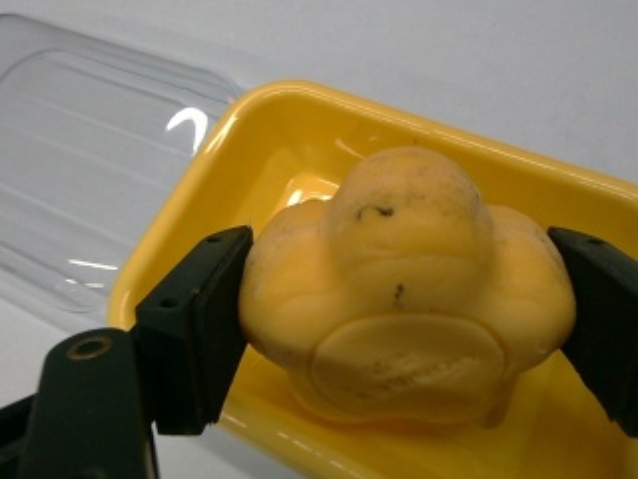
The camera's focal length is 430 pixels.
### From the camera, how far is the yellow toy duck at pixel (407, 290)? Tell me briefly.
Maybe 6.4cm.

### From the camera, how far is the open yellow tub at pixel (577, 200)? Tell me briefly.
Maybe 10.4cm.

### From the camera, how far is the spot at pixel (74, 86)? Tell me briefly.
Maybe 19.6cm.

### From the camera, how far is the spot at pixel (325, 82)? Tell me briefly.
Maybe 17.3cm.

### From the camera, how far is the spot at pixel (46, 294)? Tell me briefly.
Maybe 16.2cm.

